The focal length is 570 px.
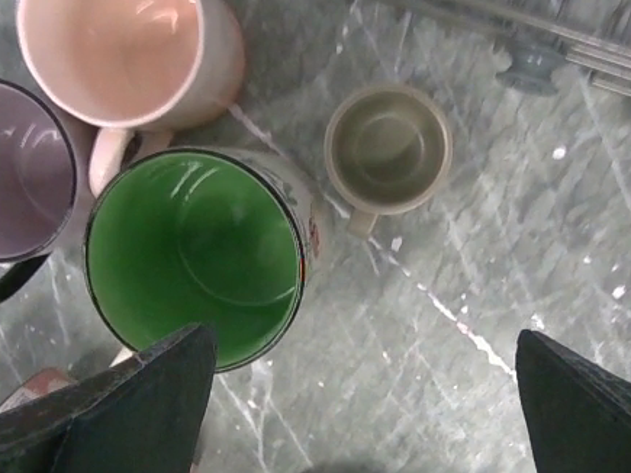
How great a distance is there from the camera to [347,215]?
354 mm

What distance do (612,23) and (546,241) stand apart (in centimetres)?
13.1

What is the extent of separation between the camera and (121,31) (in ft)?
1.018

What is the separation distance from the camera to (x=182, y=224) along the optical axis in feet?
1.136

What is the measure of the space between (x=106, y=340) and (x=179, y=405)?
285mm

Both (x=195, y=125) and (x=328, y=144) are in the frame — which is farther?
(x=195, y=125)

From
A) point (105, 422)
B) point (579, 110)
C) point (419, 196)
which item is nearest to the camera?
point (105, 422)

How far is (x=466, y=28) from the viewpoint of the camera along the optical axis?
0.328m

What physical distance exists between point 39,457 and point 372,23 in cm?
31.0

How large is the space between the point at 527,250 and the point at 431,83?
0.384ft

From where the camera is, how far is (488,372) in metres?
0.355

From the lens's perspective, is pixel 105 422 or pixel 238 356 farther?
pixel 238 356

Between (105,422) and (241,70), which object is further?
(241,70)

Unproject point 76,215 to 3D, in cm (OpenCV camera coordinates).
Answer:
(-11.8, -1.0, 29.3)

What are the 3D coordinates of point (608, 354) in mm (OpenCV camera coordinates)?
(187, 75, 343)

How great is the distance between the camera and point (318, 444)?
37.9cm

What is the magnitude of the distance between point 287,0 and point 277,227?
13.3 cm

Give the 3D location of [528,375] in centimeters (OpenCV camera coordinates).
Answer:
(5.2, 3.4, 13.2)

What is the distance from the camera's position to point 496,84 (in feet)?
1.085

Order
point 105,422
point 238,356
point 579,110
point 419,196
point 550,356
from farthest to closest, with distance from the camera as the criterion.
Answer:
point 579,110 > point 419,196 > point 238,356 > point 550,356 > point 105,422

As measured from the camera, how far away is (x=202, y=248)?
355 millimetres

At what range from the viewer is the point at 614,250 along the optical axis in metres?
0.334

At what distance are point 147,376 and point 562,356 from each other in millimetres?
85
